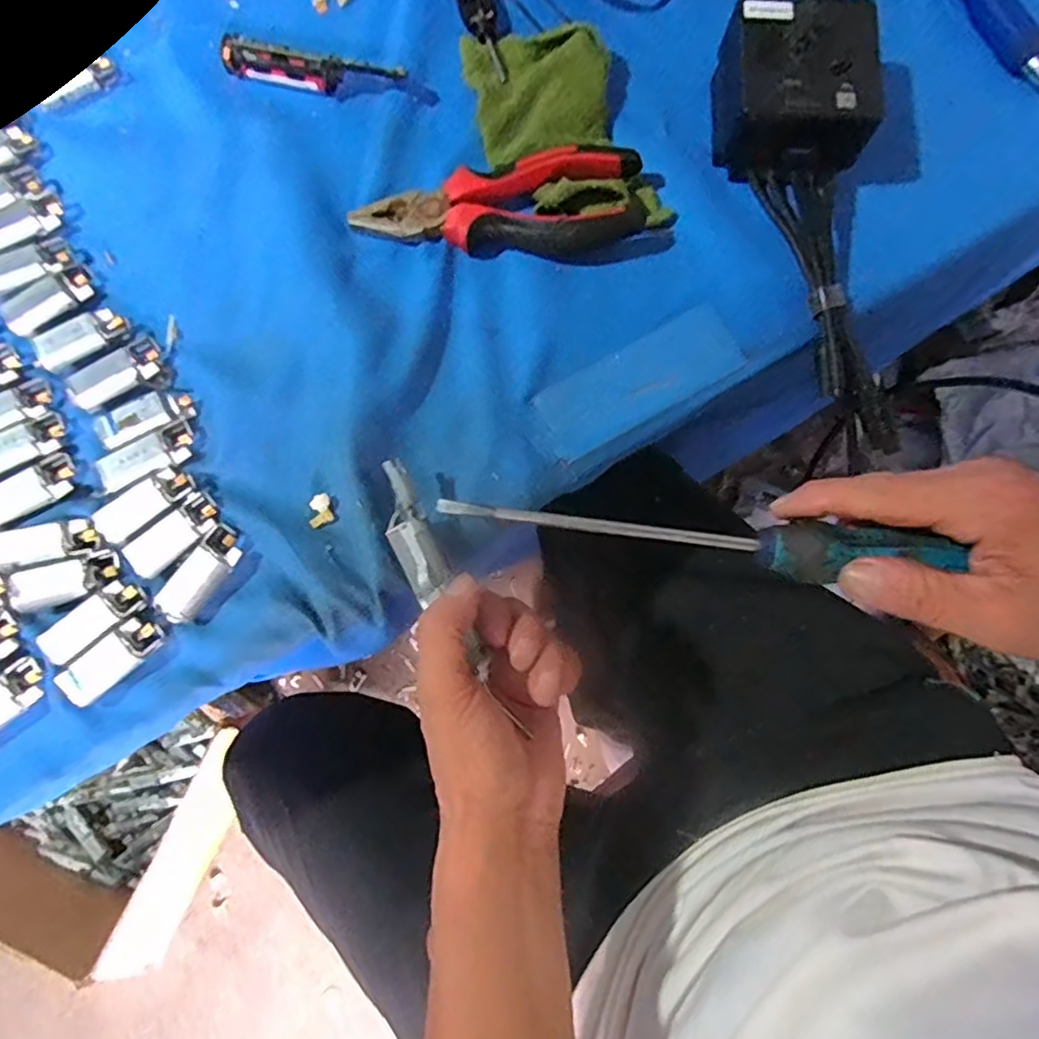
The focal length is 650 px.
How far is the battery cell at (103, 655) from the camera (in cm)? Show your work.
Edge pixels: (65, 697), (156, 623)
Physical span across the line of sight ~ 5.5 cm
Apparent span = sqrt((156 - 65)**2 + (697 - 623)**2) = 117 px
Distance from the camera = focal length * physical span / apparent span = 650 * 5.5 / 117 = 30.6 cm
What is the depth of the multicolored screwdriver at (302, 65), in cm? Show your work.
Edge pixels: (220, 45), (403, 82)
Physical span across the line of sight ~ 10.7 cm
Apparent span = sqrt((403 - 220)**2 + (82 - 45)**2) = 187 px
Distance from the camera = focal length * physical span / apparent span = 650 * 10.7 / 187 = 37.2 cm
